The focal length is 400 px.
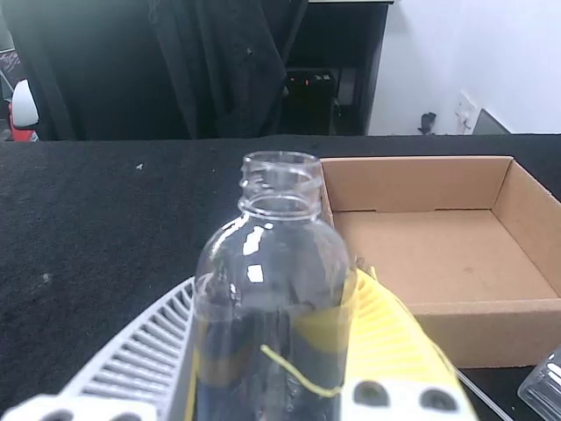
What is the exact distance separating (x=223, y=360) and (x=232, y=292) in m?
0.02

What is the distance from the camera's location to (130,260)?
40.2 cm

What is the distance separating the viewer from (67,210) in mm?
471

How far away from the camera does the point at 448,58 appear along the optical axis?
5.389 ft

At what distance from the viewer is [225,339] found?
0.304ft

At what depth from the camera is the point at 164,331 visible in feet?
0.32

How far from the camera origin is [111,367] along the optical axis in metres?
0.09

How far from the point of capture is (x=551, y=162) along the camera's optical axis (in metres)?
0.54

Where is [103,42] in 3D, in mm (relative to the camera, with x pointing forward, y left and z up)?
(674, 280, 274)

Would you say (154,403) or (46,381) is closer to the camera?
(154,403)

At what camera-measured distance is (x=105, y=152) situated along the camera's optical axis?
1.907 ft

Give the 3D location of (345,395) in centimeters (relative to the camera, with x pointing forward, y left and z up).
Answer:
(7.4, -1.4, -3.5)

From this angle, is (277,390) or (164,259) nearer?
(277,390)

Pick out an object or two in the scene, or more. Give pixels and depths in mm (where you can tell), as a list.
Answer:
- bottle (272, 264): 93 mm
- box (438, 236)

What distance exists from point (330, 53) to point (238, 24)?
1.09 meters

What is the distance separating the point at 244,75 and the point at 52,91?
0.36 meters

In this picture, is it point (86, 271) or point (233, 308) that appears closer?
point (233, 308)

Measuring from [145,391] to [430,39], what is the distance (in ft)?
5.95
